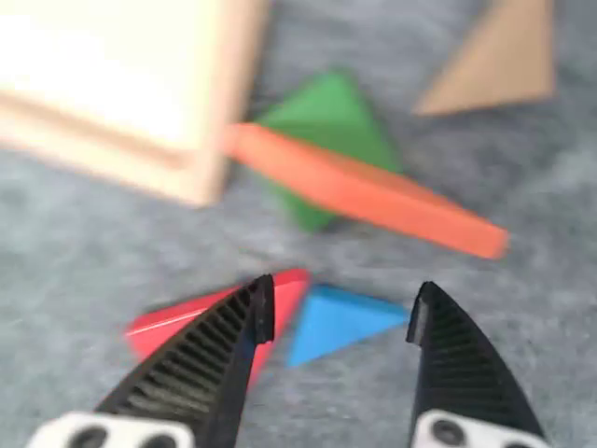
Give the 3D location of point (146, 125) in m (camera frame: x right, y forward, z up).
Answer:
(-0.043, 0.125, 0.027)

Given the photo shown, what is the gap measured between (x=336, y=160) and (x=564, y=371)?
0.414ft

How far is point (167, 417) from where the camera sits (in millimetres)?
77

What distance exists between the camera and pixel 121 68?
0.119 m

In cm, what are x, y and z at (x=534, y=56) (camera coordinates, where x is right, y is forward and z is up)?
(6.3, 11.2, 4.3)

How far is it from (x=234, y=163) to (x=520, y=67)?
0.084 m

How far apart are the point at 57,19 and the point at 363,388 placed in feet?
0.521

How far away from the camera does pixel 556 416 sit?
6.65 inches

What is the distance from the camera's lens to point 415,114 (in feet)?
0.405

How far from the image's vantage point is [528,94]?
0.379 ft

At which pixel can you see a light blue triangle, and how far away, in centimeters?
(336, 317), 14.4 centimeters

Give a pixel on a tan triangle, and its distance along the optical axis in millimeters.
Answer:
(494, 61), 113 millimeters

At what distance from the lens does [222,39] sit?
0.107 meters

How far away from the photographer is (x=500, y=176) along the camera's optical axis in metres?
0.130

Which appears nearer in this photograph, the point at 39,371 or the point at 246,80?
the point at 246,80

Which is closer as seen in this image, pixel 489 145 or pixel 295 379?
pixel 489 145

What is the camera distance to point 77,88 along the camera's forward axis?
0.121 m

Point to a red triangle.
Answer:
(187, 317)

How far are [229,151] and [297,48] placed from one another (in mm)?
34

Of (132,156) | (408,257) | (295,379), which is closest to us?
(132,156)
